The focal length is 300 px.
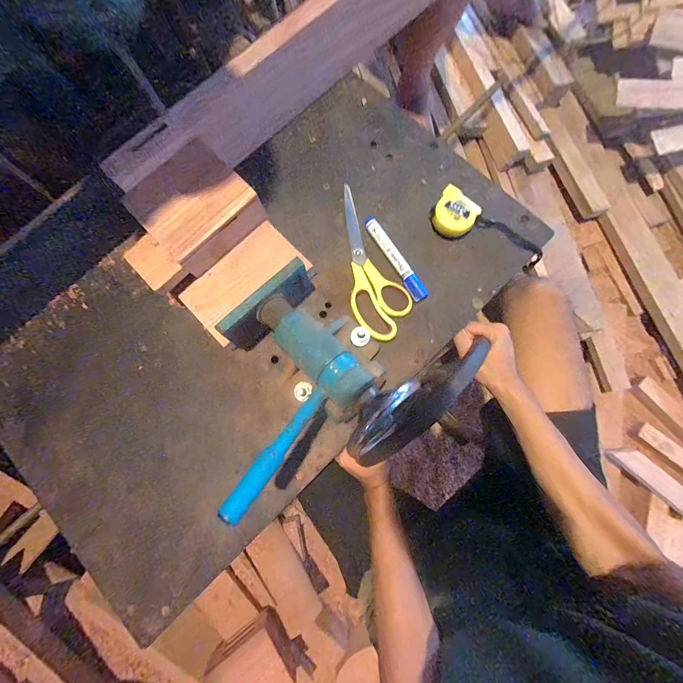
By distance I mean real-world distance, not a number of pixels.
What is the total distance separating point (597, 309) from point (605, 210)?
1.087 ft

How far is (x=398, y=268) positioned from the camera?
41.6cm

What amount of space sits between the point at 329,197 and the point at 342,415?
324 mm

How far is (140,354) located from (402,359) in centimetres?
35.9

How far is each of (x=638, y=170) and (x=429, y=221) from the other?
1.18m

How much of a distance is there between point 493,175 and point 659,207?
0.57 meters

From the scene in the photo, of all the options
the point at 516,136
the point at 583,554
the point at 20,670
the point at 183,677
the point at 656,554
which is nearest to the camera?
the point at 656,554

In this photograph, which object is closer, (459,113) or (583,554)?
(583,554)

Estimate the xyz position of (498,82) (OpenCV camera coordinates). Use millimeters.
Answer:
(532, -880, 1033)

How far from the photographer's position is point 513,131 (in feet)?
3.30

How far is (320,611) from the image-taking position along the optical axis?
834 mm

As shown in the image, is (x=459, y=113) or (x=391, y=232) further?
(x=459, y=113)

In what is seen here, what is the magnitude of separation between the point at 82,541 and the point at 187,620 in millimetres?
552

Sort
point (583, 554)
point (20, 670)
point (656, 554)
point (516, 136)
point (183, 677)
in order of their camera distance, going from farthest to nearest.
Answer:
point (516, 136) > point (183, 677) > point (20, 670) > point (583, 554) > point (656, 554)

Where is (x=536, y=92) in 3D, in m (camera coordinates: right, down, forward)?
(0.651, -0.828, 1.013)

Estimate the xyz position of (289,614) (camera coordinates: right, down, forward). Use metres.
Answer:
(-0.135, 0.712, 0.793)

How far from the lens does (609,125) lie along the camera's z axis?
102.5cm

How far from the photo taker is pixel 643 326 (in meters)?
1.02

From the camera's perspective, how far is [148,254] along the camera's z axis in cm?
37.4

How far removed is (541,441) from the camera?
0.40 m

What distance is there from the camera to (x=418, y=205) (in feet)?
1.45

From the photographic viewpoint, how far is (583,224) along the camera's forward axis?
1.06 m

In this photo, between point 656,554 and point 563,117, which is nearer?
point 656,554
